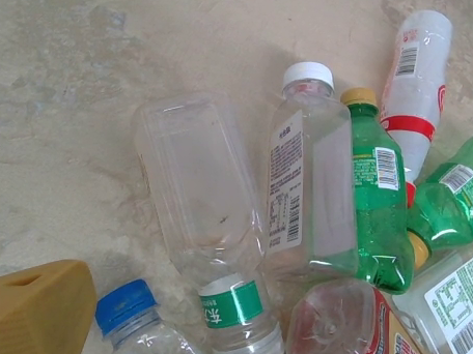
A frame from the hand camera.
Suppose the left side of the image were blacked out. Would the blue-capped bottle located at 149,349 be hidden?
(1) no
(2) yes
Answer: (2)
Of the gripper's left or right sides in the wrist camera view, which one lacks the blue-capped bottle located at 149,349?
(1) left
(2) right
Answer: (2)
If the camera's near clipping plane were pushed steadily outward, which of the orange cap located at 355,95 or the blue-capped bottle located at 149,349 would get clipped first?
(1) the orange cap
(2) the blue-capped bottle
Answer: (2)
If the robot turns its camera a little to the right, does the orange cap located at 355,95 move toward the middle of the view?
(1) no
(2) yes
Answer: (2)
